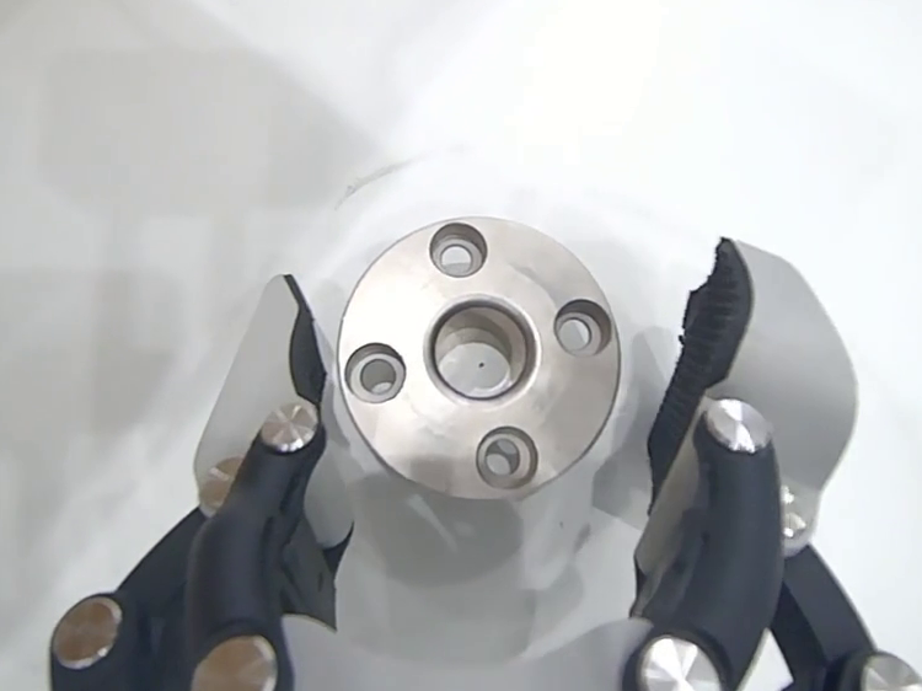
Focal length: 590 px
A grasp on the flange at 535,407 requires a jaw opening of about 5.1 centimetres.
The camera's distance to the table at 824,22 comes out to 17.9 centimetres.
